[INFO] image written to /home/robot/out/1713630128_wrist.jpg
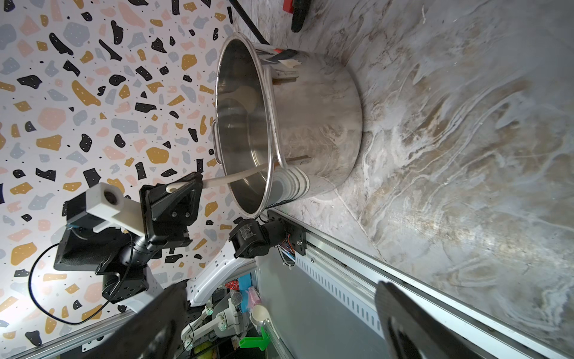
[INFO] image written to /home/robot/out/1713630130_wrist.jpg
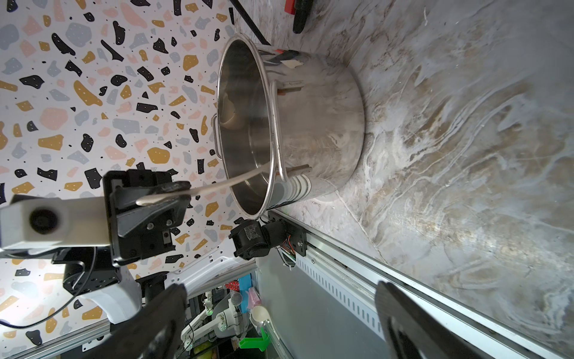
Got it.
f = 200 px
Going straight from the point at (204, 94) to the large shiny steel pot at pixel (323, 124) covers 24.2in.
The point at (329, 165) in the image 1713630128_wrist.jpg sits 11.7in from the camera.
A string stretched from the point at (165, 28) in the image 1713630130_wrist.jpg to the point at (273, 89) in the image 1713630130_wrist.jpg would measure 26.7in.
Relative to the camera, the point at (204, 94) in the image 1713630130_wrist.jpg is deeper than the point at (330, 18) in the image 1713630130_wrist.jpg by 15.5in.
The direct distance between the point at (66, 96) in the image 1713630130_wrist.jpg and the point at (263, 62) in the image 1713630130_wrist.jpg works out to 27.2in.
